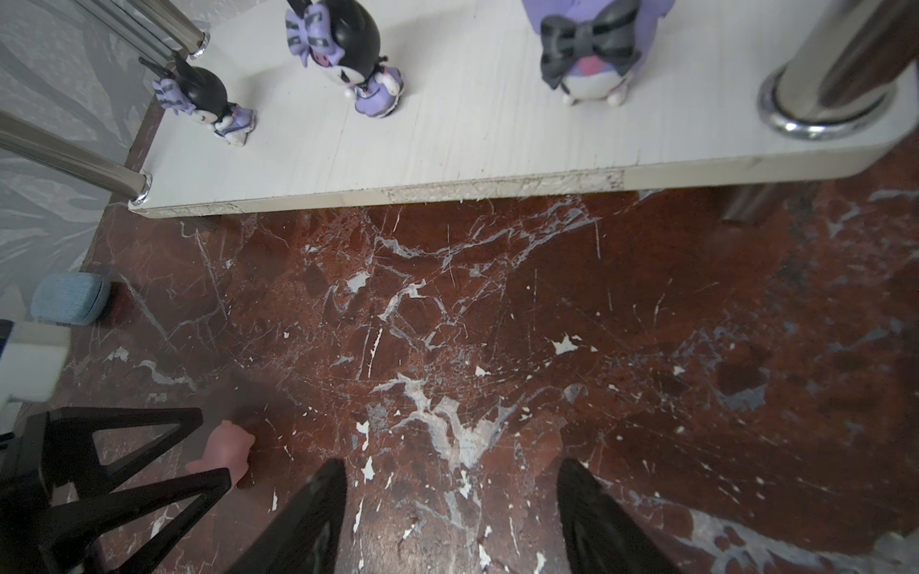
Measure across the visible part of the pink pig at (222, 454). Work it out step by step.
Actual size ≈ 3.4 cm
Edges: (207, 443), (245, 472)
Size in pixels = √((245 - 207)² + (472 - 443)²) = 48 px
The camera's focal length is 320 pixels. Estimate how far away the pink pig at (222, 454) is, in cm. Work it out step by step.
Distance from the camera = focal length × actual size / size in pixels = 320 × 3.4 / 48 = 22.7 cm
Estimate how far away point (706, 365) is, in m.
0.150
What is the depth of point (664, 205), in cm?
17.5
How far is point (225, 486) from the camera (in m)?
0.211
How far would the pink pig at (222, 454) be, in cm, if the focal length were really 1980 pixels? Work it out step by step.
Distance from the camera = focal length × actual size / size in pixels = 1980 × 3.4 / 48 = 140.2 cm
